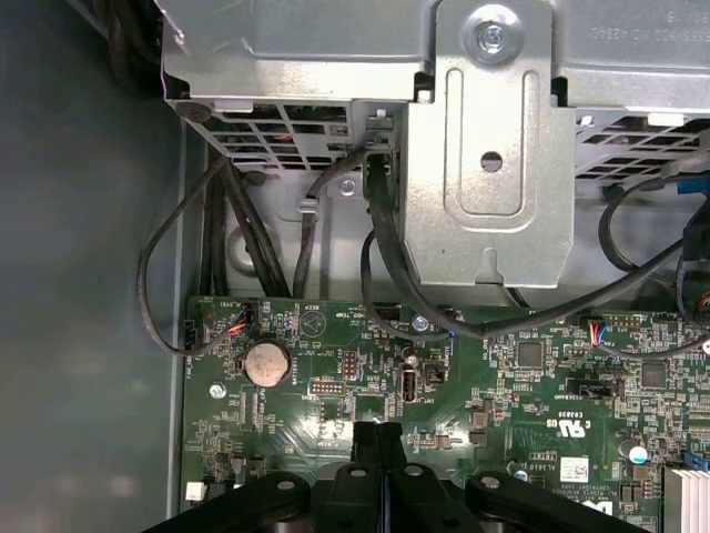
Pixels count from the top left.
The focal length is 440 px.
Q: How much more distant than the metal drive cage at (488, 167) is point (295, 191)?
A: 3.9 in
